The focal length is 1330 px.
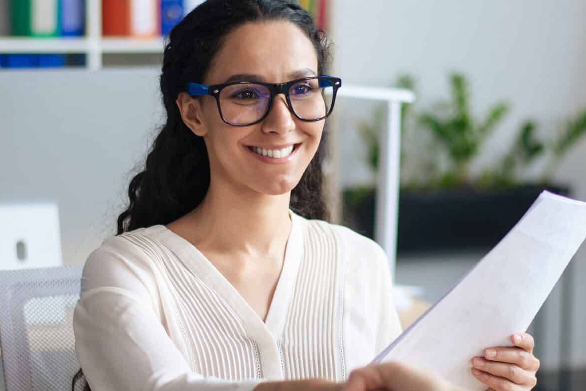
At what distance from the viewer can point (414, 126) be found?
4.82 m

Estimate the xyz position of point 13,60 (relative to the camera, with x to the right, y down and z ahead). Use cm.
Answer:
(-88, -42, 423)

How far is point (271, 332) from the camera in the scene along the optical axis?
175cm

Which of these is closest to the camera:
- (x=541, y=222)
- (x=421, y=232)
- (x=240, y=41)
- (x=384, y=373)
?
(x=384, y=373)

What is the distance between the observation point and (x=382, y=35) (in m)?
4.84

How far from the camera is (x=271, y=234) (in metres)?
1.84

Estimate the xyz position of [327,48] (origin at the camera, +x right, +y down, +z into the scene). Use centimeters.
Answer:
(5, -21, 195)

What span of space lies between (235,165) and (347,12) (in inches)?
121

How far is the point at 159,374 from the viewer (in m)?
1.47

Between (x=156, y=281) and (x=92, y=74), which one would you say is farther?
(x=92, y=74)

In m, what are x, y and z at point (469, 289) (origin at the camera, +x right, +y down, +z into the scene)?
(0.20, 0.11, 1.48)

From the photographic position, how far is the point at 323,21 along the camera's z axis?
4319mm

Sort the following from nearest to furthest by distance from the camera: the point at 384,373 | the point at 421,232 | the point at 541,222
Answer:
the point at 384,373
the point at 541,222
the point at 421,232

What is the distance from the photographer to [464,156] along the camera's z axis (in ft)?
15.5

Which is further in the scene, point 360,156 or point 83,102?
point 360,156

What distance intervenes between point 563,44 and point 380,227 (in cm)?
242

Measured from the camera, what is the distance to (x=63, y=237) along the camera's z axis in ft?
8.59

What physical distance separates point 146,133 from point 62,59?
1.86m

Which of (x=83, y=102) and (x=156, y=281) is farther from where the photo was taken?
(x=83, y=102)

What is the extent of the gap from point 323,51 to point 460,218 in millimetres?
2782

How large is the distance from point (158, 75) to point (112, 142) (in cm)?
16

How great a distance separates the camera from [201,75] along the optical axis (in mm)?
1835

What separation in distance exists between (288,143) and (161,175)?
8.5 inches
